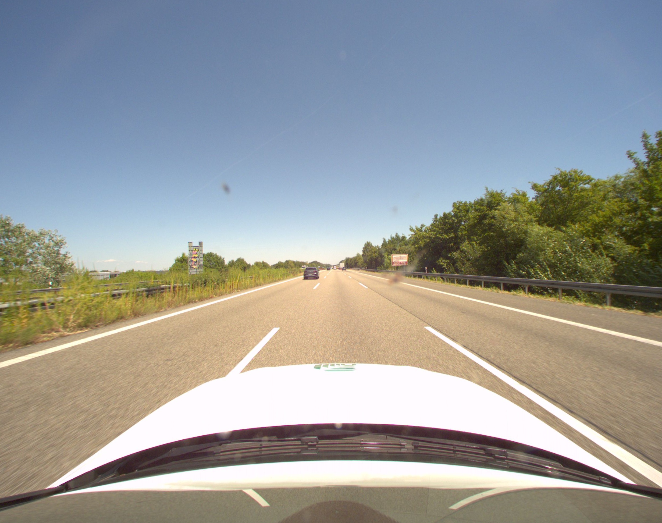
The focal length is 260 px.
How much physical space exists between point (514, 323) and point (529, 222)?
1550 centimetres

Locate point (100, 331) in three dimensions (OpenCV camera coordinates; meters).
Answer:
(-5.68, 1.71, 6.40)

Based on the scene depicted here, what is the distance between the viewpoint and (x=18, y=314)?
19.5 feet

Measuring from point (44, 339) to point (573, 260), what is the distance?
2161cm

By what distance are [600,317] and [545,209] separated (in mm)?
14083

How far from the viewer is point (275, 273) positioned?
3173 cm

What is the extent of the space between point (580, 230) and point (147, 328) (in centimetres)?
2218

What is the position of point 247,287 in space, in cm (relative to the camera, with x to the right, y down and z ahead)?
(-625, 195, 1947)

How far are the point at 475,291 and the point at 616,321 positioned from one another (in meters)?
8.18

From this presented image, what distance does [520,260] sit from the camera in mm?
17708

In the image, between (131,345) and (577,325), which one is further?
(577,325)

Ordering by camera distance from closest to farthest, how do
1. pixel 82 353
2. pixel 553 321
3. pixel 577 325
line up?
pixel 82 353 → pixel 577 325 → pixel 553 321

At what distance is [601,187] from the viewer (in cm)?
1909

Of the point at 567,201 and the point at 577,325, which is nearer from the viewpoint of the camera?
the point at 577,325

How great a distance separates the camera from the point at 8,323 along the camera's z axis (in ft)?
21.9

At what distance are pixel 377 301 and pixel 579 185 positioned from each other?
17275mm

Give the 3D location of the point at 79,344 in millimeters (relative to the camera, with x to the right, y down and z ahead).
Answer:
(-5155, 1692, 5343)

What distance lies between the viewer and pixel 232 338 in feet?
18.4

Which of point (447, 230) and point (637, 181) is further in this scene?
point (447, 230)

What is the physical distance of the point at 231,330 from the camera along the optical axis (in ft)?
20.7

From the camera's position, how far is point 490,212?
2000cm

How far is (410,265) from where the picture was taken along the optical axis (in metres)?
51.2

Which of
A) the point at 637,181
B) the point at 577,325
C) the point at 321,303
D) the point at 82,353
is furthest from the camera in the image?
the point at 637,181
